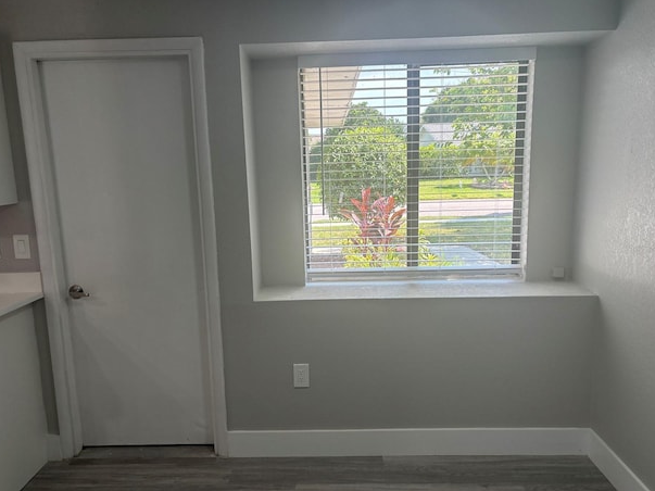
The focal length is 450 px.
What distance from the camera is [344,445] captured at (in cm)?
233

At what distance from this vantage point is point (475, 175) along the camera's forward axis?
2422mm

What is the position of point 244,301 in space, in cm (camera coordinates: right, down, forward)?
(-41, 28, 221)

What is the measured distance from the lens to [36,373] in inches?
88.8

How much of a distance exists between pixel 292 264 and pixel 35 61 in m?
1.57

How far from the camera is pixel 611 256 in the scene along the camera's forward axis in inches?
81.8

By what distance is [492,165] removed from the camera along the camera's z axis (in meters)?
2.41

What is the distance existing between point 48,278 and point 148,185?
691 mm

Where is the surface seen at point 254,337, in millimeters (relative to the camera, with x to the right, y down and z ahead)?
(-368, 464, 2253)

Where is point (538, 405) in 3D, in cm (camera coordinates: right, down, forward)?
(107, 82, 229)

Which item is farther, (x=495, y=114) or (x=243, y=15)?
(x=495, y=114)

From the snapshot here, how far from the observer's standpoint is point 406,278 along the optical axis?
99.1 inches

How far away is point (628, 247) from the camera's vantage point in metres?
1.95

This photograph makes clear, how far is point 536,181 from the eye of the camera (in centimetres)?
239

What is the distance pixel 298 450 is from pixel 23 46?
236 centimetres

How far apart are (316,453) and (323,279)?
92cm

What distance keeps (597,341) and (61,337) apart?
106 inches

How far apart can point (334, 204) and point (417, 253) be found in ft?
1.77

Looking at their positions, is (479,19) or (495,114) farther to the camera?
(495,114)

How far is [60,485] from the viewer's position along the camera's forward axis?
2.14 meters
